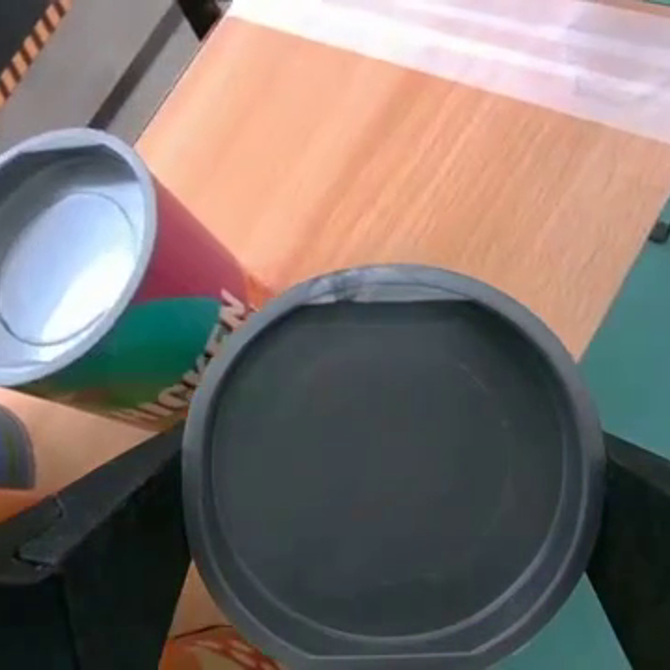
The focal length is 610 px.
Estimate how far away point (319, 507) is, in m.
0.10
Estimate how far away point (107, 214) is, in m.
0.14
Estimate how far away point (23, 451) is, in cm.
21.3
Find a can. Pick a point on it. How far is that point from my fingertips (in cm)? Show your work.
Where the fingertips would meet: at (383, 446), depth ≈ 11.0 cm
Can: at (88, 294), depth ≈ 13.8 cm
Forward = object depth - fingertip depth = 13.8 - 11.0 = 2.8 cm
Right of the fingertips ≈ -6.5 cm
Down from the fingertips ≈ -3.0 cm
Total distance = √(forward² + right² + down²) = √(2.8² + (-6.5)² + (-3.0)²) = 7.7 cm
